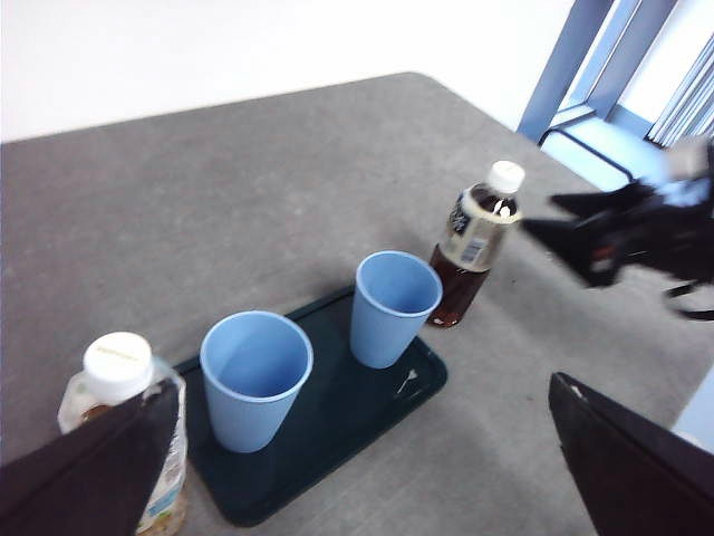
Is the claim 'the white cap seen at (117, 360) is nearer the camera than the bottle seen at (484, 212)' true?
yes
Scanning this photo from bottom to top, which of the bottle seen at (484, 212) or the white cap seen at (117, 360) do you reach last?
the bottle
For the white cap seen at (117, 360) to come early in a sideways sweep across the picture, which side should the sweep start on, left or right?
left
